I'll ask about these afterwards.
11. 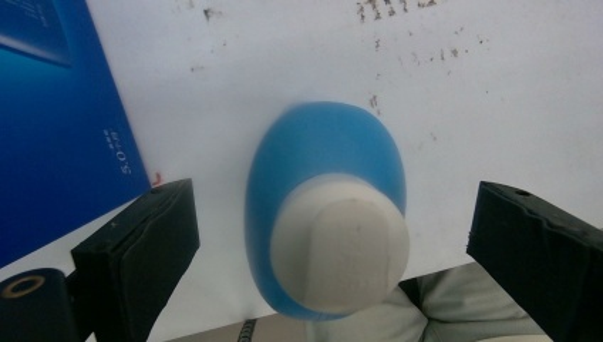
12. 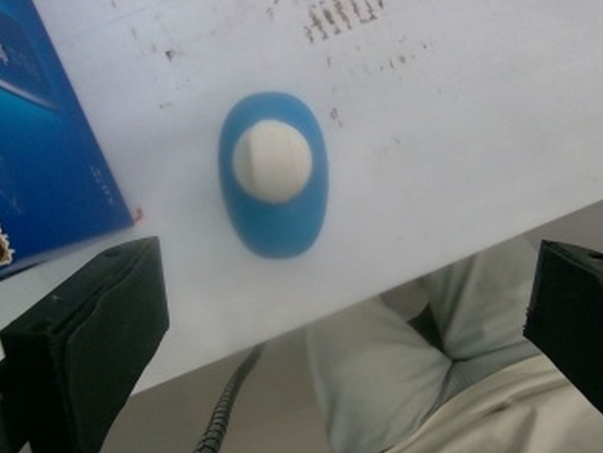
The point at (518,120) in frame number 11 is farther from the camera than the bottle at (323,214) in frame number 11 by 19.5 centimeters.
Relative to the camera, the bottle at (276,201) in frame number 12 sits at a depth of 17.5 centimeters.
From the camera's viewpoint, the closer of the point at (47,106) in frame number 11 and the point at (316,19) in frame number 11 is the point at (47,106) in frame number 11.
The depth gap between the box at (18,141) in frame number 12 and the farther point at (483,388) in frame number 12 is 26.6 centimeters.
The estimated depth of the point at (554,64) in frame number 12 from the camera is 36.1 centimeters.
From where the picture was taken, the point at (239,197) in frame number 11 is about 25.9 centimeters away.
